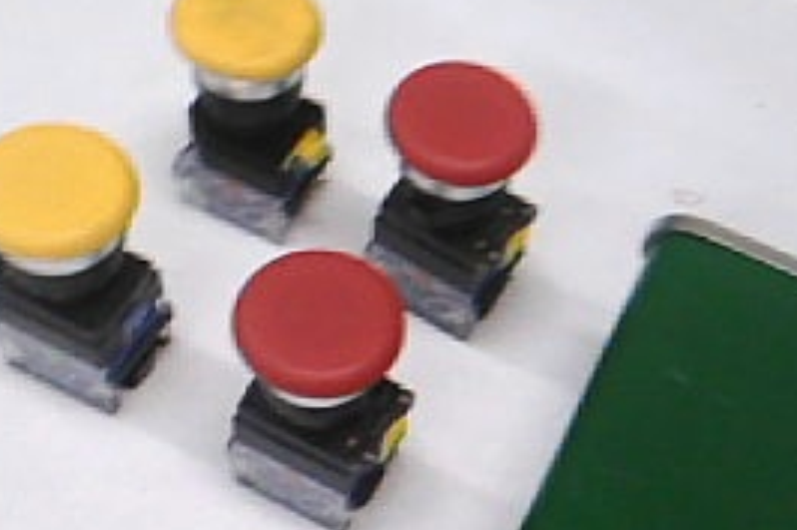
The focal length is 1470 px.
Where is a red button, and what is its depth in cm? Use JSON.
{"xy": [322, 318], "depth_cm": 32.1}
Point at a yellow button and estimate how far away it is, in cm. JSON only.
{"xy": [247, 22], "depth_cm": 36.6}
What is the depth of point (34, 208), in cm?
32.7
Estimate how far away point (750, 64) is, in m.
0.481
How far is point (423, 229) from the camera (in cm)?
37.9
